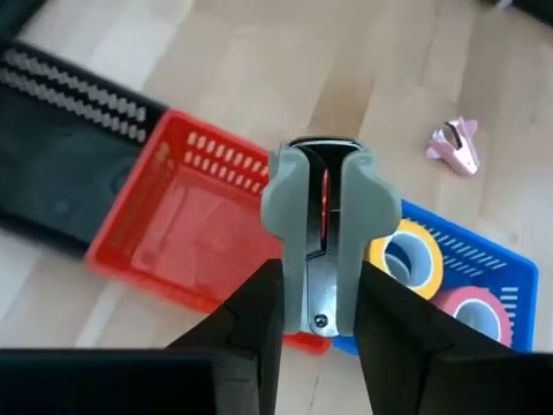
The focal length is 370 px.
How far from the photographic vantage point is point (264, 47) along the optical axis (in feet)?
1.157

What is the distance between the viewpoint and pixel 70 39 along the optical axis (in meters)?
0.304

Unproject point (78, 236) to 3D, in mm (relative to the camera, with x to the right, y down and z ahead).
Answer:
(-138, 21, 261)

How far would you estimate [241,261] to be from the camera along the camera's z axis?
28.6 centimetres

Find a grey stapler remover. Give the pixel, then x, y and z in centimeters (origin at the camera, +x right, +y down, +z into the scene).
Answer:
[320,213], at (1.2, 0.2, 9.9)

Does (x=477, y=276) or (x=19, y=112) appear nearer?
(x=19, y=112)

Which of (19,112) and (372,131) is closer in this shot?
(19,112)

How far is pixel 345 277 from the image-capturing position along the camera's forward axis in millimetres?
96

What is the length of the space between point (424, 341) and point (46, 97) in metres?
0.307

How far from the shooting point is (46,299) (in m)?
0.246

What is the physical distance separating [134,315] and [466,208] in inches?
12.19

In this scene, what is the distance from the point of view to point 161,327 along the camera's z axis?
0.259 meters

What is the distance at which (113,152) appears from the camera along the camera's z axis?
0.936 ft

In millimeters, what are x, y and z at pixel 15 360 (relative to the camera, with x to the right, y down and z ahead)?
(-25, 14, 35)

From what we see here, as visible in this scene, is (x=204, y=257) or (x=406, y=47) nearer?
(x=204, y=257)

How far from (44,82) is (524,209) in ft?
1.459

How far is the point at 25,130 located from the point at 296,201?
0.868ft

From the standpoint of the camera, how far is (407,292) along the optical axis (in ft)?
0.267
